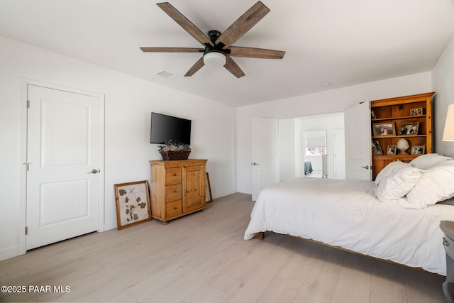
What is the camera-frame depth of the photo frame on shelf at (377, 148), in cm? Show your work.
Edges: (376, 140), (376, 154)
Real size parallel to the image plane ≈ 25.9 cm
Apparent size = 154 - 140 = 14 px
Focal length ≈ 190 px
Distance from the camera = focal length * real size / apparent size = 190 * 25.9 / 14 = 351.5 cm
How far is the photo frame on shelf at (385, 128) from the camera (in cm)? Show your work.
Edges: (372, 129), (395, 128)
Real size parallel to the image plane ≈ 40.1 cm
Apparent size = sqrt((395 - 372)^2 + (129 - 128)^2) = 23 px
Distance from the camera = focal length * real size / apparent size = 190 * 40.1 / 23 = 331.3 cm
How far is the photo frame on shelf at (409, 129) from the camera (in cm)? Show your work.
Edges: (400, 129), (419, 128)
Real size parallel to the image plane ≈ 32.2 cm
Apparent size = sqrt((419 - 400)^2 + (129 - 128)^2) = 19 px
Distance from the camera = focal length * real size / apparent size = 190 * 32.2 / 19 = 322.0 cm
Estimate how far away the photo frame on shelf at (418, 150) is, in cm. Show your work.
Edges: (411, 150), (425, 150)
Real size parallel to the image plane ≈ 23.2 cm
Apparent size = 425 - 411 = 14 px
Distance from the camera = focal length * real size / apparent size = 190 * 23.2 / 14 = 314.9 cm
